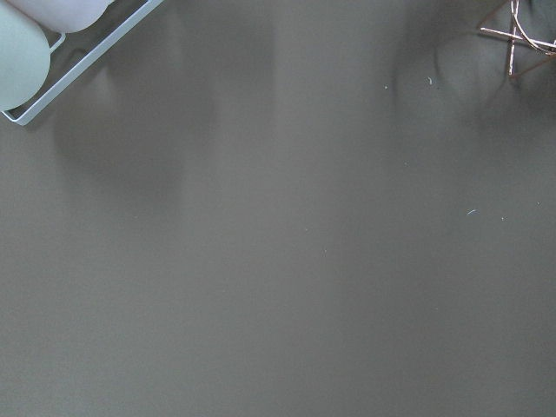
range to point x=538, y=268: 40.7 centimetres.
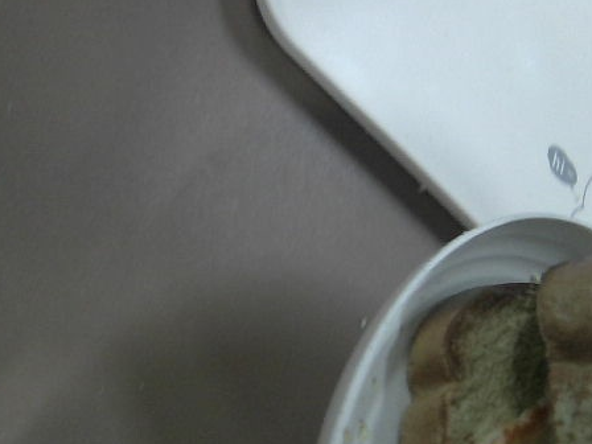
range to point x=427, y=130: 29.1 centimetres.
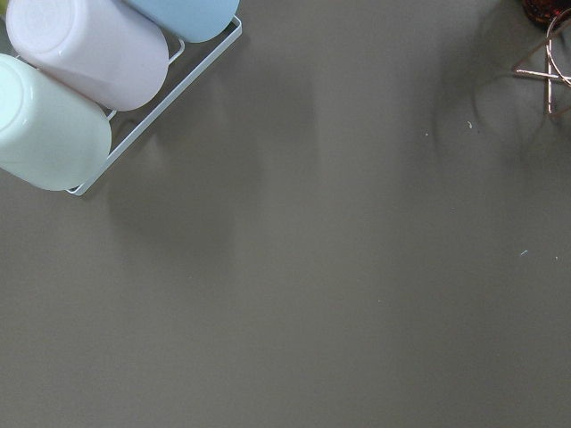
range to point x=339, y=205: 40.1 centimetres.
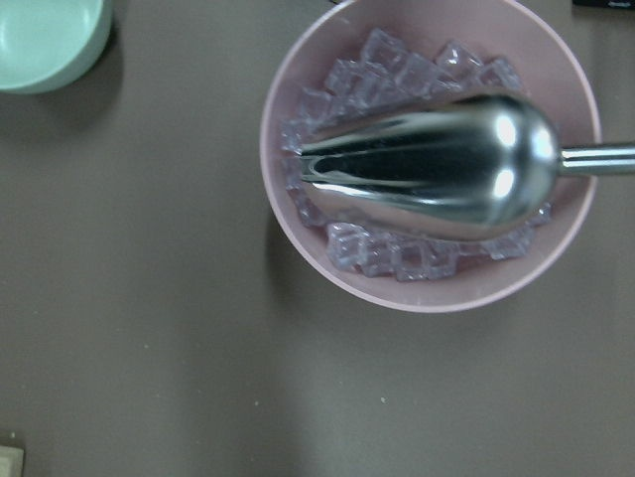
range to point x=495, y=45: 30.2 centimetres.
